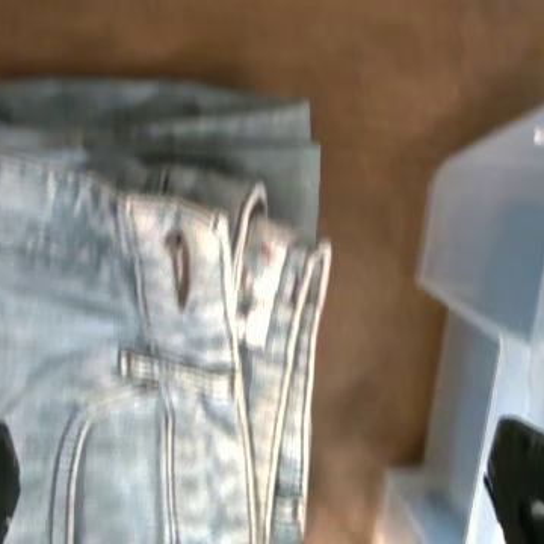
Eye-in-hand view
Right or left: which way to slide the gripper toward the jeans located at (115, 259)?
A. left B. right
A.
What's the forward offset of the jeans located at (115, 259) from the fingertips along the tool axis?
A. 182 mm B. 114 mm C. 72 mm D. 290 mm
B.
